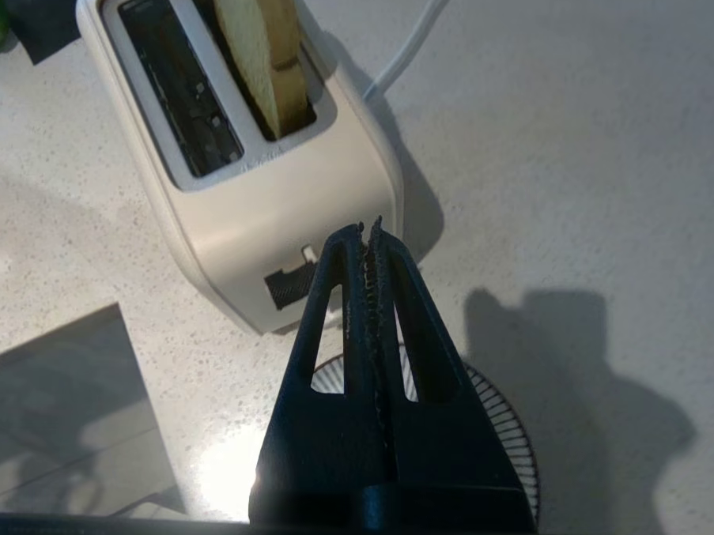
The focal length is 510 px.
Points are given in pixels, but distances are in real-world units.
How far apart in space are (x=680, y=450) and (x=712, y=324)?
0.098 metres

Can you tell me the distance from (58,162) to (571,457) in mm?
497

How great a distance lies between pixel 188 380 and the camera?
1.295 feet

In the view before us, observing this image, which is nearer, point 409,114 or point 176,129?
point 176,129

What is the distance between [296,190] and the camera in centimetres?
25.5

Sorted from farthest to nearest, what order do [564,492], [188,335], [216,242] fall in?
[188,335], [564,492], [216,242]

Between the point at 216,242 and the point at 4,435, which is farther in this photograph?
the point at 4,435

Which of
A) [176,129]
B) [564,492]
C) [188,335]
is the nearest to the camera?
[176,129]

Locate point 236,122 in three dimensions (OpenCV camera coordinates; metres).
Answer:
(-0.066, -0.079, 0.272)

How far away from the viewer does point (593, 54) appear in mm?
468

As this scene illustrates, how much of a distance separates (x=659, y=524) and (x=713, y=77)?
0.367m

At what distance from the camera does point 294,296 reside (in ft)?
0.871

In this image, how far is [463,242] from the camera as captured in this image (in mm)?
425

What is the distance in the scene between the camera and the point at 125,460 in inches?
46.18

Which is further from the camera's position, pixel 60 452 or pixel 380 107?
pixel 60 452

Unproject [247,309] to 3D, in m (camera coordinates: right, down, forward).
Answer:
(-0.066, 0.026, 0.302)

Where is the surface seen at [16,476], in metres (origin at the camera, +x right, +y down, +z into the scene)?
(-0.832, 0.510, 1.156)

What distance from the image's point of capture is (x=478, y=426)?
0.266 feet

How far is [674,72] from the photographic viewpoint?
461 millimetres

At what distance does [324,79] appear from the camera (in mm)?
273

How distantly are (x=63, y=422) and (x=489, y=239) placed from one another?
120.7cm

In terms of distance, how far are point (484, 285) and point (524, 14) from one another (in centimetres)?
26.3

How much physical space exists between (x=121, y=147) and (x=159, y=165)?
0.230m
